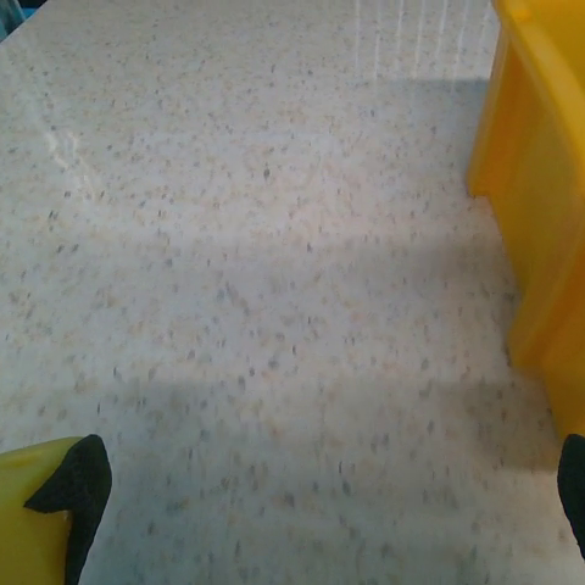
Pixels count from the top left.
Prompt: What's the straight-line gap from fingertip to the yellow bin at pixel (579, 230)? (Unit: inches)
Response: Approximately 3 inches.

